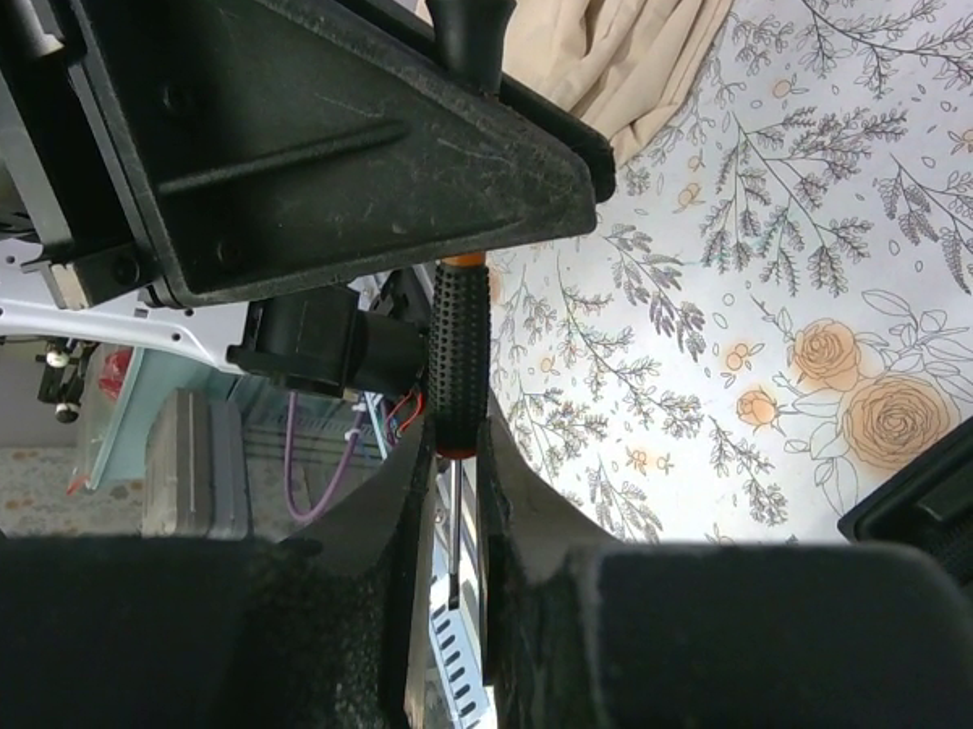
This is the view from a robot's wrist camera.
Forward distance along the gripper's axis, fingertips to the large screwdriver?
2.8 centimeters.
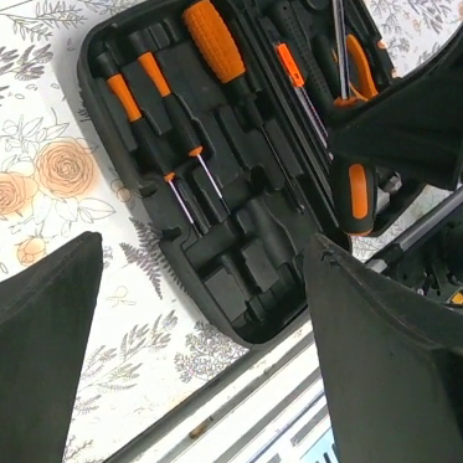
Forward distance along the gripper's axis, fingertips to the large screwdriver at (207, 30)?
23.5 centimeters.
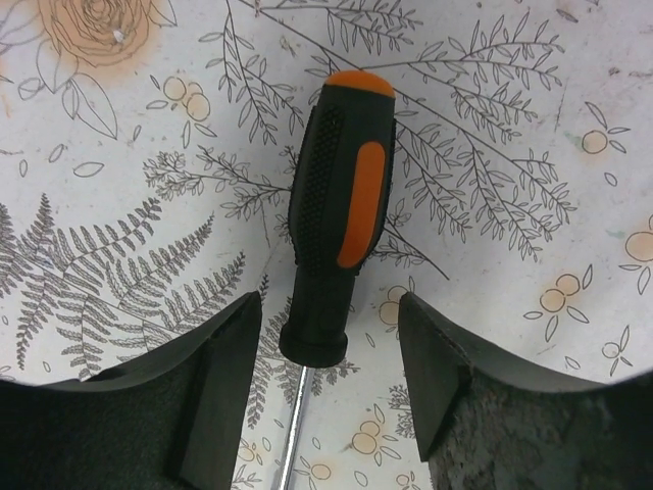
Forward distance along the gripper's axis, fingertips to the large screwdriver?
0.8 centimeters.
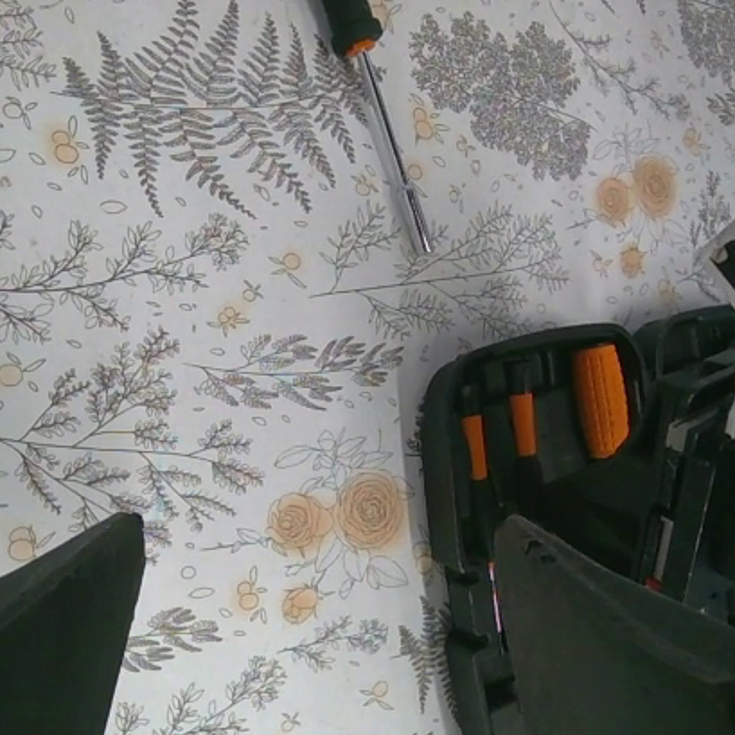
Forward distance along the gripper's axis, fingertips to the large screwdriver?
27.3 centimeters.
